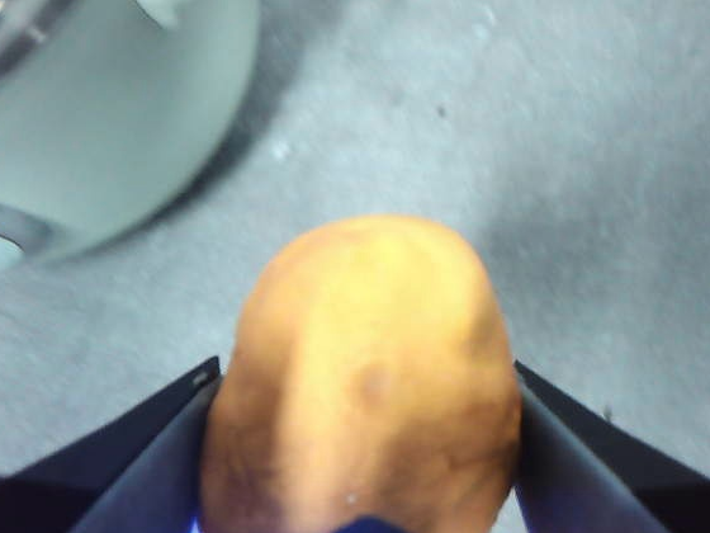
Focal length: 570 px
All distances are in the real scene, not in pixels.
The estimated distance from point (x=19, y=311) to point (x=552, y=291) is 278 millimeters.
Along the camera's viewing axis, point (x=226, y=150) is 312 millimeters out.
Of the two, point (x=346, y=420) and point (x=552, y=291), the one nearest the camera is point (x=346, y=420).
The range from the camera to point (x=19, y=311) is 313 millimeters.
The camera sees point (x=493, y=170) at a depth of 284 millimeters.
In camera coordinates, point (x=389, y=133) has a depth of 297 millimeters.
The estimated depth of point (x=323, y=135) from the camera is 304 millimeters.
